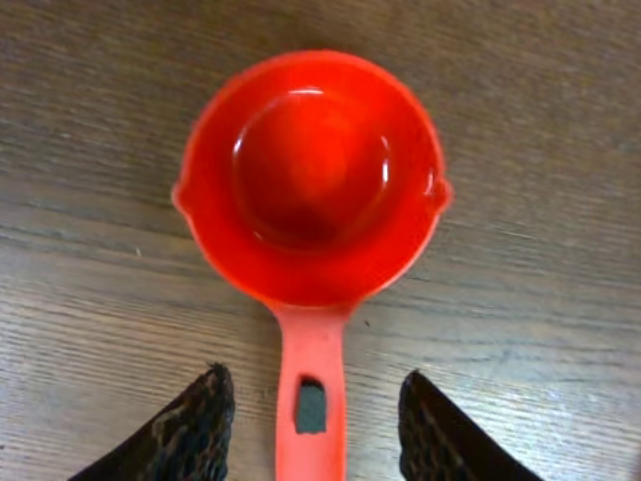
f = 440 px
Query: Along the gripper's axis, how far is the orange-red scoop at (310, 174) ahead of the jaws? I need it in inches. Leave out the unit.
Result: 1.9
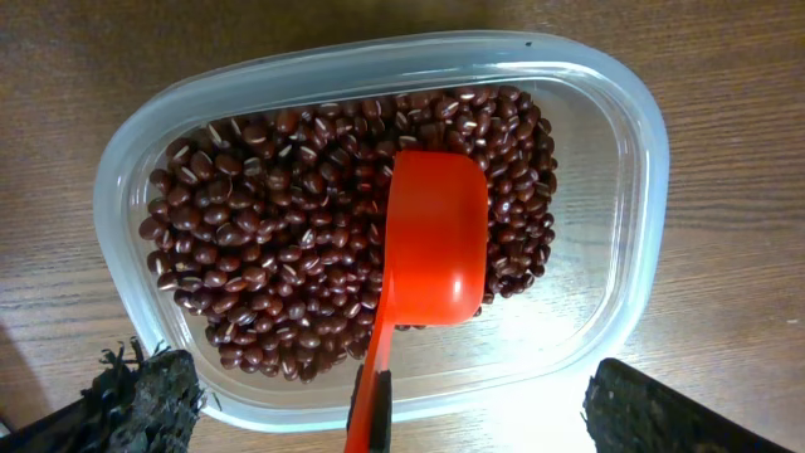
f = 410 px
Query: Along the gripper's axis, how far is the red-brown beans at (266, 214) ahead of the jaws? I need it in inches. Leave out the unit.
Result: 1.7
